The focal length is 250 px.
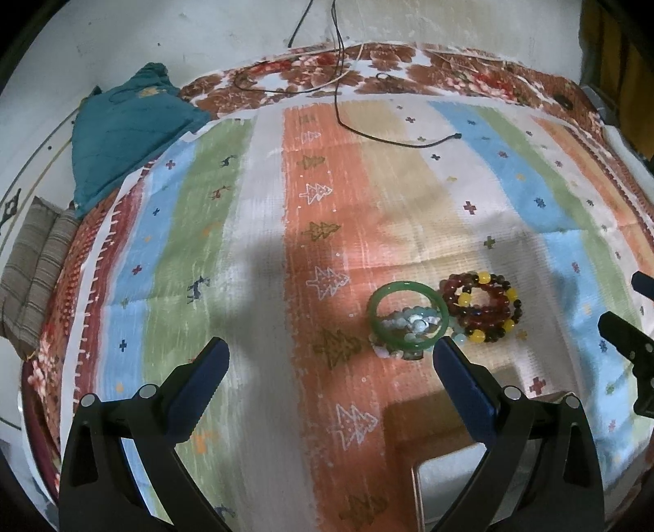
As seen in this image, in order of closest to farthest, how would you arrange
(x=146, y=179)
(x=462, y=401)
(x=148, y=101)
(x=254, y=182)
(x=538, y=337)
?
1. (x=462, y=401)
2. (x=538, y=337)
3. (x=254, y=182)
4. (x=146, y=179)
5. (x=148, y=101)

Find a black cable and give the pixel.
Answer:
(394, 143)

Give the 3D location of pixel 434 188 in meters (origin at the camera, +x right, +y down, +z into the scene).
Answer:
(0.135, -0.106, 0.298)

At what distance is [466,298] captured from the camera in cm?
20.4

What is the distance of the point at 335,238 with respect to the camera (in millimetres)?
268

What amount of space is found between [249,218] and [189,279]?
104 millimetres

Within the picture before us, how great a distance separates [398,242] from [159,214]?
0.36 m

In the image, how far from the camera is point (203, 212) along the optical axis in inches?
12.28

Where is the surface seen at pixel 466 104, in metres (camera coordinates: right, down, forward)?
(0.322, -0.394, 0.438)

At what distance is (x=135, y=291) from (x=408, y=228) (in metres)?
0.35

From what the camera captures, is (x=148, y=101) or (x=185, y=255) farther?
(x=148, y=101)

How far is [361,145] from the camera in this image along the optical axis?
0.35m

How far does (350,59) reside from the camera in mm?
543

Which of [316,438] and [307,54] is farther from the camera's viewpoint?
[307,54]

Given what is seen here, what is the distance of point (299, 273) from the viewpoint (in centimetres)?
24.9

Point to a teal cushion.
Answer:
(123, 131)

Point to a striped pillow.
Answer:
[29,270]

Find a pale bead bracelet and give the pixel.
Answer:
(413,325)

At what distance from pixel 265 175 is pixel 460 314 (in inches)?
11.92

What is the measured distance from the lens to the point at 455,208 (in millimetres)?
276

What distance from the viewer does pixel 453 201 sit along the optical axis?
283 mm
